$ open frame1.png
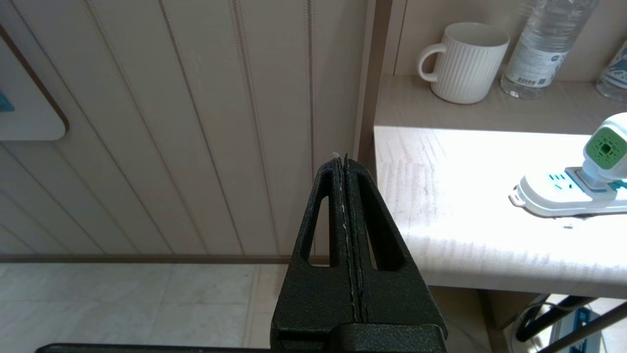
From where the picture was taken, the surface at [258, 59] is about 23.1 inches away.
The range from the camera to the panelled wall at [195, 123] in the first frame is 27.4 inches.
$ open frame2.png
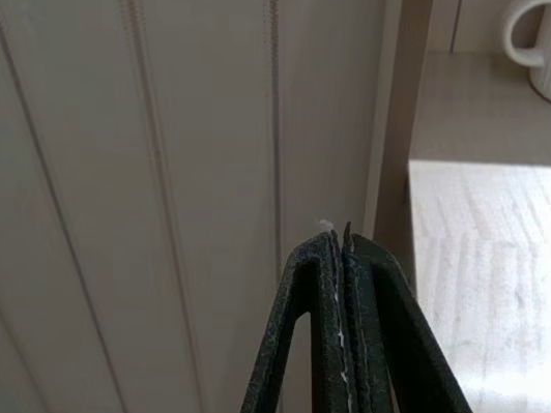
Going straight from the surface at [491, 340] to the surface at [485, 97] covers 9.3 inches.
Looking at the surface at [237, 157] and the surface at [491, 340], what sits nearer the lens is the surface at [491, 340].
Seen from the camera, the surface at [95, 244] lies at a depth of 30.9 inches.
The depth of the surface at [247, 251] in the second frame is 30.8 inches.
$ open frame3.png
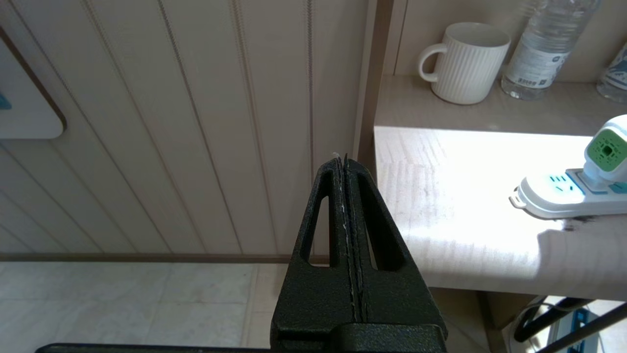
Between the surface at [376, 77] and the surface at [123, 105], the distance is 21.6 inches.
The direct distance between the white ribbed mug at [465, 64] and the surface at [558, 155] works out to 6.9 inches.
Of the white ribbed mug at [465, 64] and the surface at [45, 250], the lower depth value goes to the white ribbed mug at [465, 64].
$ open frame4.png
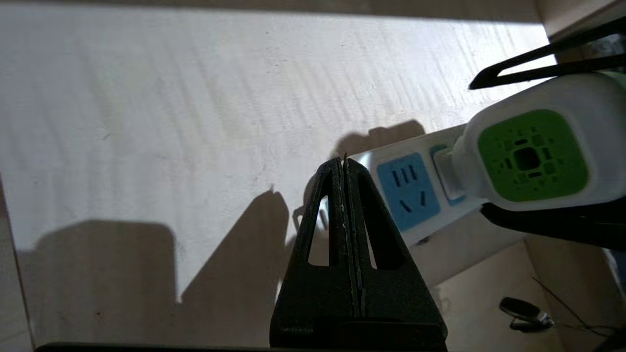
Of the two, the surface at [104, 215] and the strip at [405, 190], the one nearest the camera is the surface at [104, 215].
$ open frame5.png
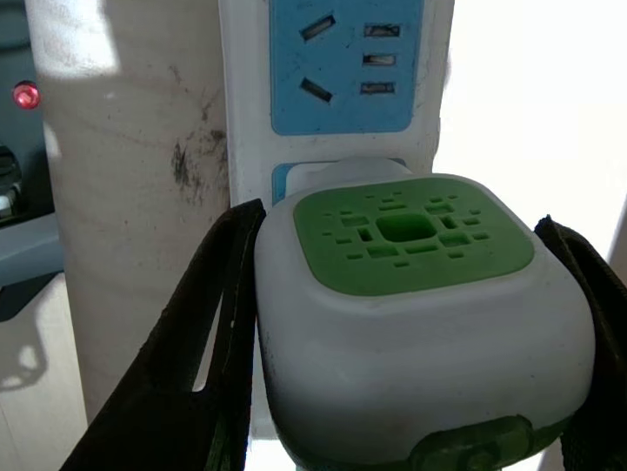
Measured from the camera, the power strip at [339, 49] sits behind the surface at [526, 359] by 1.8 inches.
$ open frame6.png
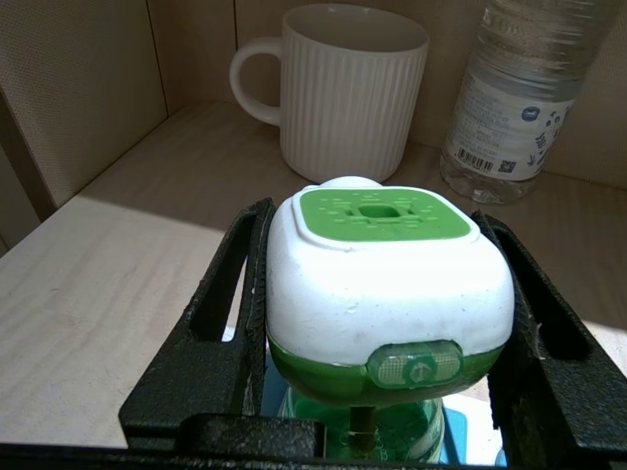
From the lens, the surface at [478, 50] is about 9.7 inches away.
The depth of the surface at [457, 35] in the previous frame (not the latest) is 6.7 inches.
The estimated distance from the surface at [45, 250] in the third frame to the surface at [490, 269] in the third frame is 54.0 inches.
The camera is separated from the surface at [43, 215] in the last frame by 10.4 inches.
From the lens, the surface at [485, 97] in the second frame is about 20.8 inches away.
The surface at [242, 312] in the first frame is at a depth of 39.2 inches.
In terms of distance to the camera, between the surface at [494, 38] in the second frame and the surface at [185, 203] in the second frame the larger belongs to the surface at [185, 203] in the second frame.
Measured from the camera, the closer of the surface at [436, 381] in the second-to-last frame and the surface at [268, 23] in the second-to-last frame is the surface at [436, 381] in the second-to-last frame.
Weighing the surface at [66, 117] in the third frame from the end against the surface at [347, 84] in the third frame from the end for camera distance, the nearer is the surface at [66, 117] in the third frame from the end.
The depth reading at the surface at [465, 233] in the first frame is 13.6 inches.
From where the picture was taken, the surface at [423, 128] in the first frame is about 18.3 inches away.
